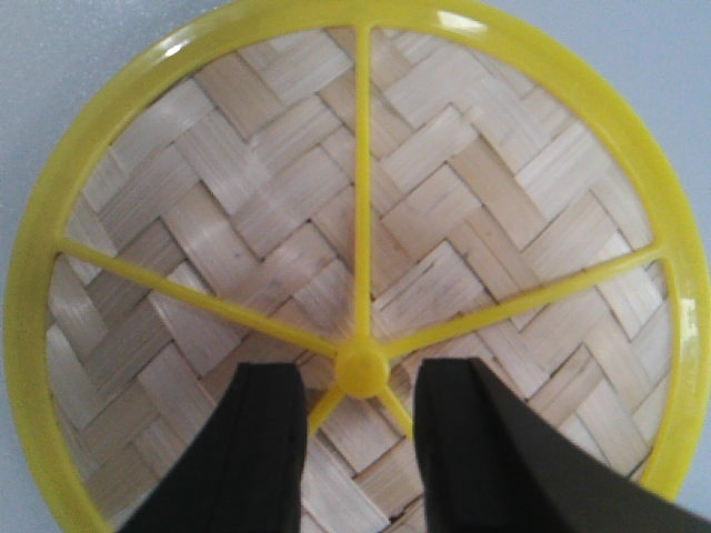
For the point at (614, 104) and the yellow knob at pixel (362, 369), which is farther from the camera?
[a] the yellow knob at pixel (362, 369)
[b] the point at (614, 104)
b
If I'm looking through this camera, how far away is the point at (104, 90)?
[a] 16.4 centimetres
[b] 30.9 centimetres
a
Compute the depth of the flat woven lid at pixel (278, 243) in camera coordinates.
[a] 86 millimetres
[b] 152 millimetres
b
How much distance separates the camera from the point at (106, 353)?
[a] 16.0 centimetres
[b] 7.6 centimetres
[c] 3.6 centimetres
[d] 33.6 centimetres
a
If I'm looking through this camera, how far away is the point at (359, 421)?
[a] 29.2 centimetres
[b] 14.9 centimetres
b
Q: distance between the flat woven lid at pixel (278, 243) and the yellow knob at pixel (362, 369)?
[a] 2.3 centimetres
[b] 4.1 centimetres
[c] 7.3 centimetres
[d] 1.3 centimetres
b
